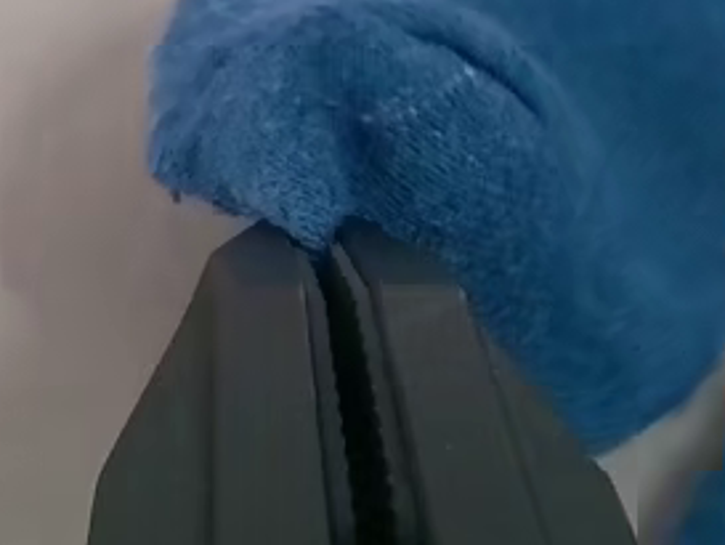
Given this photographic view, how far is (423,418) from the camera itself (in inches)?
2.73

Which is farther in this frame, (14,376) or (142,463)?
(14,376)

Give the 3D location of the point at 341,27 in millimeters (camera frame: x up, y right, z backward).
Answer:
(23, -2, -99)

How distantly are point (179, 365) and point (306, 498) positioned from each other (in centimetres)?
1.5

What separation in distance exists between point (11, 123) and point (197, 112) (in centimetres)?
4.6

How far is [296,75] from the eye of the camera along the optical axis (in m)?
0.10

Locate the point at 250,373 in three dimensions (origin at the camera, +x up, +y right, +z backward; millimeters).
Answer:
(-7, -8, -71)

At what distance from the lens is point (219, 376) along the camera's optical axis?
7.1 cm

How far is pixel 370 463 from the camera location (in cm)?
7.1

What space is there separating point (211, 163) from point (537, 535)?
4.9 centimetres

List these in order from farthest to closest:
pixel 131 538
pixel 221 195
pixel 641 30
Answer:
pixel 641 30 > pixel 221 195 > pixel 131 538

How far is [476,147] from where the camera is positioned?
102mm

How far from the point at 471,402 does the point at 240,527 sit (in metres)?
0.02

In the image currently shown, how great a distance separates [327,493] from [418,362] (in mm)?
12

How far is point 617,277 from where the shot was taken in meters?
0.12

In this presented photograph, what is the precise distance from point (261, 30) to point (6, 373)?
0.159 feet

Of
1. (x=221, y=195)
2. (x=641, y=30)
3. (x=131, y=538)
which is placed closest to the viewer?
(x=131, y=538)

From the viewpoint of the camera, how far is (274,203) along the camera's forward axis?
0.299ft

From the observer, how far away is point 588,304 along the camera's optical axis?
11.7 cm

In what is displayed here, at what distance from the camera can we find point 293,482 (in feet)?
0.21

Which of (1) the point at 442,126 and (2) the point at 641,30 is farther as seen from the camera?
(2) the point at 641,30

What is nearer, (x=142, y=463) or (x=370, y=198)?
(x=142, y=463)

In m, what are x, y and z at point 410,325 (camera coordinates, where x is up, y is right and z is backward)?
(-0.004, 0.003, -0.077)
